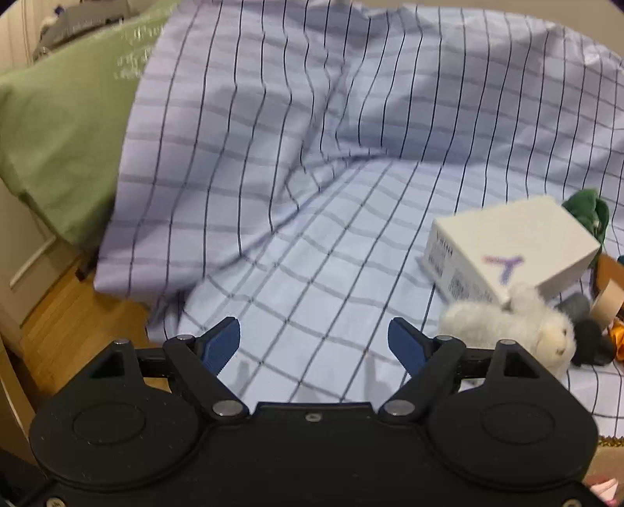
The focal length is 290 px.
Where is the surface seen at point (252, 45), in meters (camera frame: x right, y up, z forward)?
(-0.081, 0.274, 0.305)

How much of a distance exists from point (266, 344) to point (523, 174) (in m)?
0.430

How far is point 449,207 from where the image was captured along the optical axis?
324mm

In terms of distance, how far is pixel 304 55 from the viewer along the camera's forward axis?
35.0 centimetres

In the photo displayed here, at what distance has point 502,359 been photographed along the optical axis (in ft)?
0.244

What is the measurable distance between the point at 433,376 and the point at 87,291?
4.774 feet

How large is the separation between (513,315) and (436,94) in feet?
1.013

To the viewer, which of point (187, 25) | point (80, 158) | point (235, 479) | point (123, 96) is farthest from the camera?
point (187, 25)

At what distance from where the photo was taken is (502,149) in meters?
0.354

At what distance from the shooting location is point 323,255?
27.4 centimetres

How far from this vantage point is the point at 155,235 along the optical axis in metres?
0.246

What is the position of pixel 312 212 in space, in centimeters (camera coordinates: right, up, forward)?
(-0.3, 4.5, 31.2)

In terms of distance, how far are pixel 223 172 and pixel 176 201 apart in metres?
0.059

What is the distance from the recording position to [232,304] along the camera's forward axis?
246 millimetres

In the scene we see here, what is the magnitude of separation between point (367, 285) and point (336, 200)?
12.1cm

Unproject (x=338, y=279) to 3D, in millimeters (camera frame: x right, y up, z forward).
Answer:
(21, -22, 255)

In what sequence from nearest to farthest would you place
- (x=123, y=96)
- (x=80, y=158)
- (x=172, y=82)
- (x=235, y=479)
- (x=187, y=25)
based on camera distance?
1. (x=235, y=479)
2. (x=80, y=158)
3. (x=123, y=96)
4. (x=172, y=82)
5. (x=187, y=25)

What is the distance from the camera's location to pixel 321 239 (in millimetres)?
287

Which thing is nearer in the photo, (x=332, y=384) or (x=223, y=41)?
(x=332, y=384)

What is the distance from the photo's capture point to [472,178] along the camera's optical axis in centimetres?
36.0

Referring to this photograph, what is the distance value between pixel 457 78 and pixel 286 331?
372 millimetres

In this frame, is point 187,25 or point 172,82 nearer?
point 172,82

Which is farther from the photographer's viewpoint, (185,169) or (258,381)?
(185,169)
